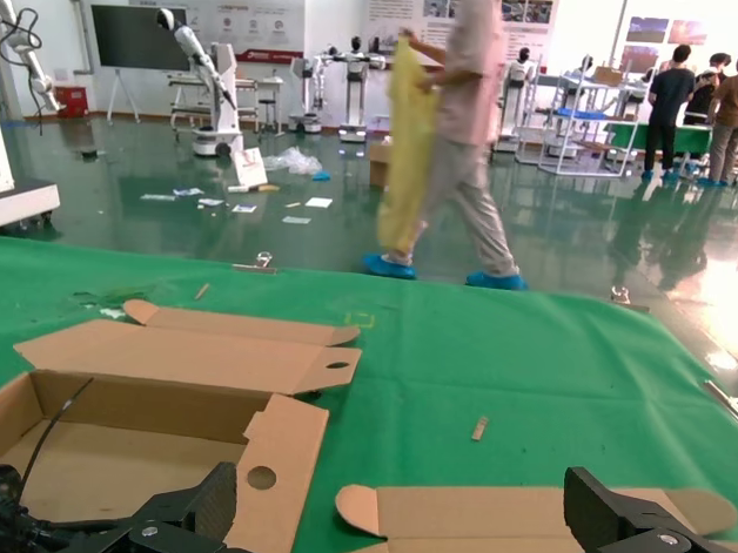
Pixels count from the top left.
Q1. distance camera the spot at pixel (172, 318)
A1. 0.60 m

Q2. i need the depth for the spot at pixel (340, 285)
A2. 0.73 m

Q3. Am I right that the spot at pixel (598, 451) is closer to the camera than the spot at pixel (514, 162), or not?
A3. Yes

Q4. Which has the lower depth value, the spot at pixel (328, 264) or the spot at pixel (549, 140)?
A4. The spot at pixel (328, 264)

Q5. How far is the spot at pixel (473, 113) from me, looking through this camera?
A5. 1.84 m

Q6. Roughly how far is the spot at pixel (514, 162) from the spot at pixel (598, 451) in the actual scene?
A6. 5.32 m

